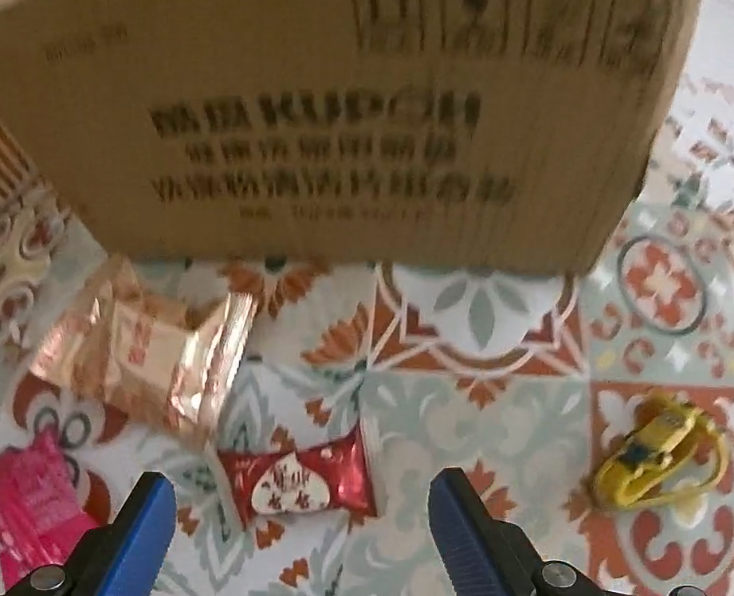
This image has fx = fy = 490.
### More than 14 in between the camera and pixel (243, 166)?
No.

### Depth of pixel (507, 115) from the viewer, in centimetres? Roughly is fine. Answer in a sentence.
Pixel (507, 115) is at a depth of 13 cm.

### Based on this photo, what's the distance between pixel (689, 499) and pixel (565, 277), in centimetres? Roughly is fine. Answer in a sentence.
A string stretched from pixel (689, 499) to pixel (565, 277) would measure 11 cm.

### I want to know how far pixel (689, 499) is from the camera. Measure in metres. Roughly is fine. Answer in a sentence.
The distance from the camera to pixel (689, 499) is 0.16 m.

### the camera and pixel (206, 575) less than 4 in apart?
No.

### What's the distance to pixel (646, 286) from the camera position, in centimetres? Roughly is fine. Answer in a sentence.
Relative to the camera, pixel (646, 286) sits at a depth of 20 cm.

